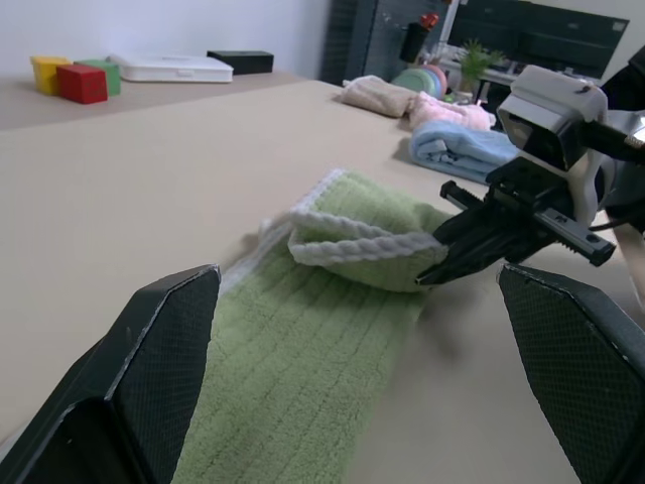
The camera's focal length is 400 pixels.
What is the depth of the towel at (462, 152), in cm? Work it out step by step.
Real size ≈ 6.2 cm
Edge pixels: (456, 176), (469, 129)
Size in pixels = √((469 − 456)² + (176 − 129)²) = 49 px
Distance from the camera = focal length × real size ÷ size in pixels = 400 × 6.2 ÷ 49 = 50.6 cm
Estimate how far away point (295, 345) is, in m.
0.200
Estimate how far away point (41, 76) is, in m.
0.492
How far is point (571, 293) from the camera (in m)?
0.072
